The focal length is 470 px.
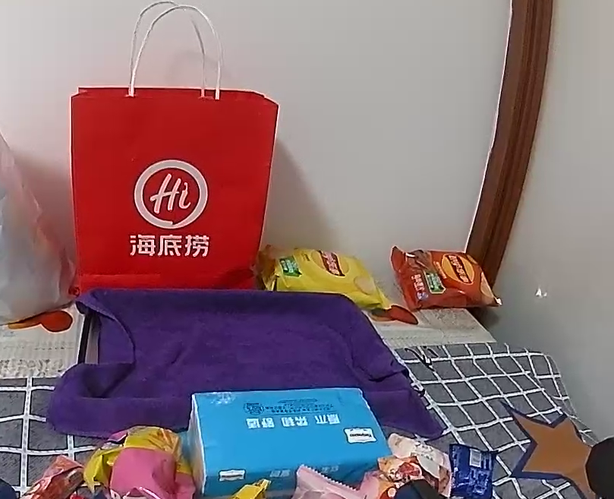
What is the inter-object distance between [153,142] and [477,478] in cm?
47.9

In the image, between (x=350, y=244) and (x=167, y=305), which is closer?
(x=167, y=305)

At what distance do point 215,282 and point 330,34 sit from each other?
40.4 centimetres

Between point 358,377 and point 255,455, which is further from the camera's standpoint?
point 358,377

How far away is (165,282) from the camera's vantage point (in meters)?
0.56

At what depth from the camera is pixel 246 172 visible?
537 mm

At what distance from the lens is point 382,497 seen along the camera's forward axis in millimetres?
304

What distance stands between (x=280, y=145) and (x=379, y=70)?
20.4 centimetres

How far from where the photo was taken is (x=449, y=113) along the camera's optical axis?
768mm

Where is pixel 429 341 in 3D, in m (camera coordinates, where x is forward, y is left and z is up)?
(0.633, -0.175, -0.121)

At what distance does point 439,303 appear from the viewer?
741 mm

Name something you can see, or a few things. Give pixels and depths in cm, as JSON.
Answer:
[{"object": "blue tissue pack", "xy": [282, 440], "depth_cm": 33.3}, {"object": "red paper bag", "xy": [172, 189], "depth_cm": 52.0}]

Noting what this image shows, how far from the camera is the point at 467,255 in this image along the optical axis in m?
0.82

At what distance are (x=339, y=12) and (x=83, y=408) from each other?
62.2cm

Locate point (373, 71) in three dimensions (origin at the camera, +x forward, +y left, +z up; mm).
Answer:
(692, -113, 279)

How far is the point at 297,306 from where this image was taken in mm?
604

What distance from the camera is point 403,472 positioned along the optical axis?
1.018 ft

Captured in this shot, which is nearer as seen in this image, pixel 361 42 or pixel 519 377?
pixel 519 377
